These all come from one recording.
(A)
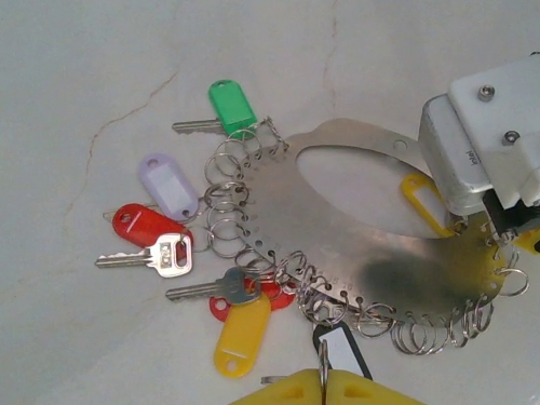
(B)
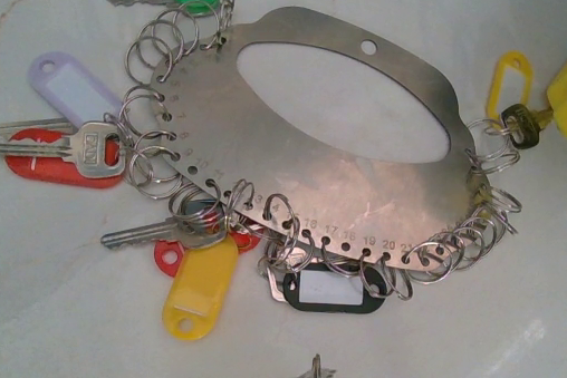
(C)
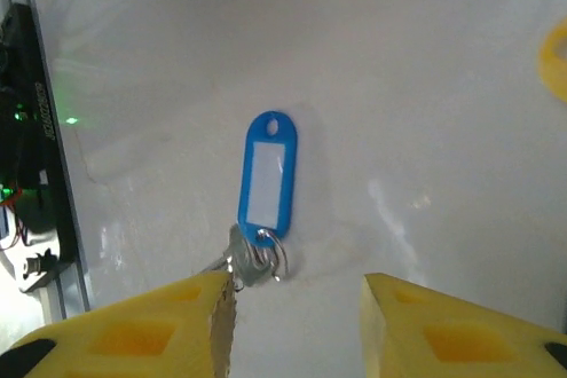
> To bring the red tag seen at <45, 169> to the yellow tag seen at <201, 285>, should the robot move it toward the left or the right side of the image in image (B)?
right
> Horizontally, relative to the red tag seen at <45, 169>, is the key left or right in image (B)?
right
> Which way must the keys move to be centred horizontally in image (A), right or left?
right
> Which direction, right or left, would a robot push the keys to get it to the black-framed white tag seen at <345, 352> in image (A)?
right
